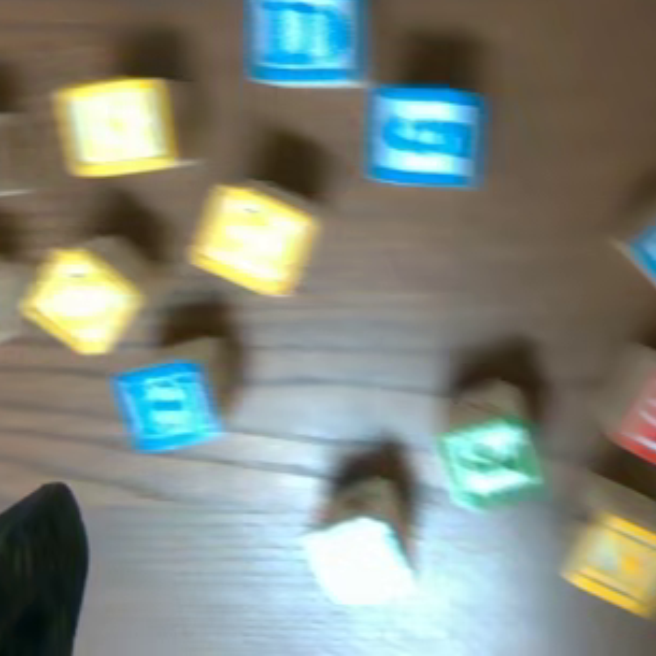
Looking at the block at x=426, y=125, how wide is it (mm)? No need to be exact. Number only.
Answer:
37
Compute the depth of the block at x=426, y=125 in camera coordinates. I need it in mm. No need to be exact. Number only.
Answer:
221
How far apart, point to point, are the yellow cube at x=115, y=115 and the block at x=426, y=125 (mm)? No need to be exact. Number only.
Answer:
104
